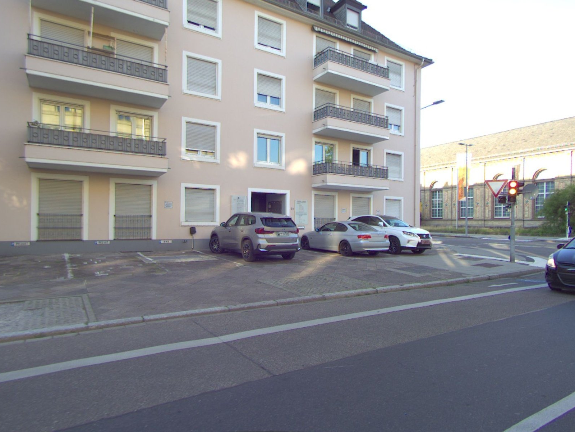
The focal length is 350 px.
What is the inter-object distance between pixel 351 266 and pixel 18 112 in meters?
12.0

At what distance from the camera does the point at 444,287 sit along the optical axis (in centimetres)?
866

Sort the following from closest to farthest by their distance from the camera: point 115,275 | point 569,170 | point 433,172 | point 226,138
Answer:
point 115,275, point 226,138, point 569,170, point 433,172

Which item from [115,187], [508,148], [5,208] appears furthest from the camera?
[508,148]

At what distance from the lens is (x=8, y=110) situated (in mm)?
11316

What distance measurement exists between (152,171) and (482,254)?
1421 centimetres

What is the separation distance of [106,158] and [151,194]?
2.38m

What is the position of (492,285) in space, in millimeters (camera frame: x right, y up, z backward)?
(4957, -1628, -8878)

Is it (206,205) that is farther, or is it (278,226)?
(206,205)

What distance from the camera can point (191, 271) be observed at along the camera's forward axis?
9.18 meters

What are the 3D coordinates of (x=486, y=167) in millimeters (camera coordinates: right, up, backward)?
(27487, 6360, -50703)

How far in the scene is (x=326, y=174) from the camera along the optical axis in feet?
57.2

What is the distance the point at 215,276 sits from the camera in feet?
28.5

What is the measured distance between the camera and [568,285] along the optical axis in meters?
8.77

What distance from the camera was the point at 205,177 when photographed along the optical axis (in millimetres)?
15209

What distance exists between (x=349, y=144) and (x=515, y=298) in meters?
13.8

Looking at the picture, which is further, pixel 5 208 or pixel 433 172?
pixel 433 172

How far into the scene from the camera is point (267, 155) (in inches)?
674

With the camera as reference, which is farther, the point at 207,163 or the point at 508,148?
the point at 508,148

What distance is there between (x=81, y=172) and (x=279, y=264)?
26.3 feet

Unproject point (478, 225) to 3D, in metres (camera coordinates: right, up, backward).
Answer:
(24.20, -1.17, -46.30)

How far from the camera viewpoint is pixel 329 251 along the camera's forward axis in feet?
48.2

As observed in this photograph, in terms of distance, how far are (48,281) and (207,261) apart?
14.1ft
